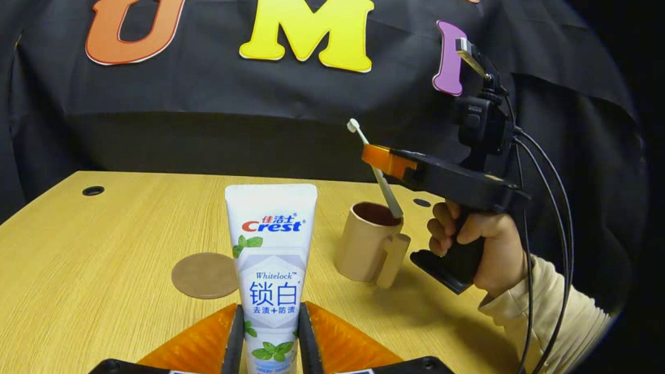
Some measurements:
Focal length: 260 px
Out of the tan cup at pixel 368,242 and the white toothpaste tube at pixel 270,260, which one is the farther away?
tan cup
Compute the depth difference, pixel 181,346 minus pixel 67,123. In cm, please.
-29.4
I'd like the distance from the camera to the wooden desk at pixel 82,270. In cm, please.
19.0
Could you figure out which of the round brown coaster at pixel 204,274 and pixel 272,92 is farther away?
pixel 272,92
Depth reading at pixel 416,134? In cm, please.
76.2
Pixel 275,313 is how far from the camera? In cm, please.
11.0
